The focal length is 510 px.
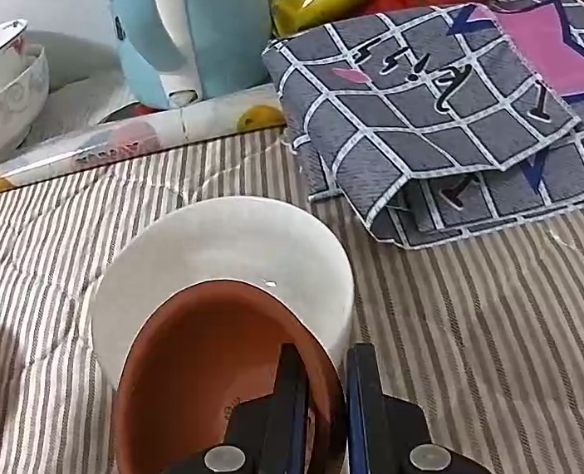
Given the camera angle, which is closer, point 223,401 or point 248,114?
point 223,401

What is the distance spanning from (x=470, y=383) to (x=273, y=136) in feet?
0.792

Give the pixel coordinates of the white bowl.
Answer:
(226,267)

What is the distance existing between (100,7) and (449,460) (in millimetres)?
564

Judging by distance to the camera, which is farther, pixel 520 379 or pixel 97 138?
pixel 97 138

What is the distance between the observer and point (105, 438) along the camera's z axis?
9.67 inches

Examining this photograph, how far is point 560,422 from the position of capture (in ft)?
0.693

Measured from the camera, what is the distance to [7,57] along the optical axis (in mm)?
402

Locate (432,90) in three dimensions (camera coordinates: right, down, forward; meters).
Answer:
(0.095, -0.099, 0.328)

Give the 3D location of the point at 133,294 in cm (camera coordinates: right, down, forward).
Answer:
(-7.9, 2.9, 24.6)

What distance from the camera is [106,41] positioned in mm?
527

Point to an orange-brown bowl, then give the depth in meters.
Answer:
[209, 378], 0.135 meters

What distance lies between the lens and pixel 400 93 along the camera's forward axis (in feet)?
1.072

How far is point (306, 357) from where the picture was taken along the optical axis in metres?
0.111

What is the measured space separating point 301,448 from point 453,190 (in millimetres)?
248

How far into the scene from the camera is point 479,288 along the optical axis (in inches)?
10.67

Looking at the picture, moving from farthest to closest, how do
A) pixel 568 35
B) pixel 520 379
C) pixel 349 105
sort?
pixel 568 35 → pixel 349 105 → pixel 520 379

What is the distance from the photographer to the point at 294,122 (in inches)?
13.47
